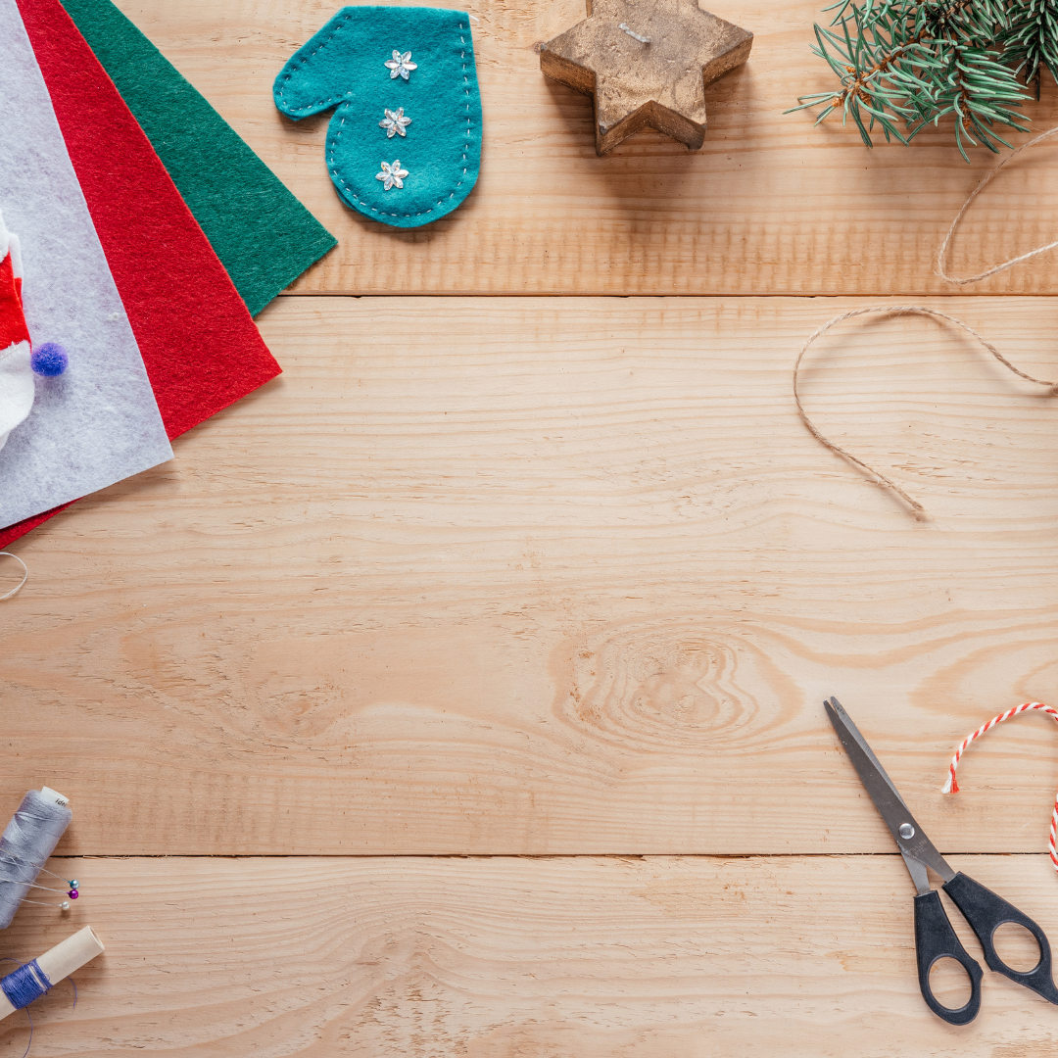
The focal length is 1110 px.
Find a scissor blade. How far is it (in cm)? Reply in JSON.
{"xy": [887, 800], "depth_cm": 48.5}
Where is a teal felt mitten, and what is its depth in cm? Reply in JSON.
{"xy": [392, 108], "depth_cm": 51.0}
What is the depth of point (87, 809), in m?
0.491
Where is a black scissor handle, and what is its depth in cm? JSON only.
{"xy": [942, 948], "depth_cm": 47.9}
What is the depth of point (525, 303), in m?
0.508
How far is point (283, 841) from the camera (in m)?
0.491
